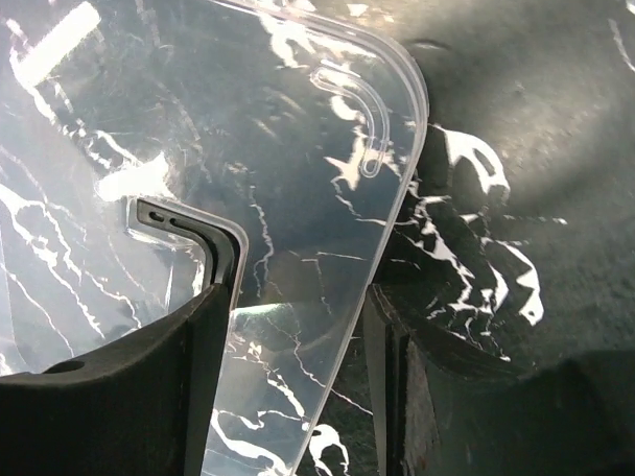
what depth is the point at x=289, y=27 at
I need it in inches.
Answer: About 5 in from the camera.
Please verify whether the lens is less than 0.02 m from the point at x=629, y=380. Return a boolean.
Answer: false
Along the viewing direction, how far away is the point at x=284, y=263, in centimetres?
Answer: About 16 cm.
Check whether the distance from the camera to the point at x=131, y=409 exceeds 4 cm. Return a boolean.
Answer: true
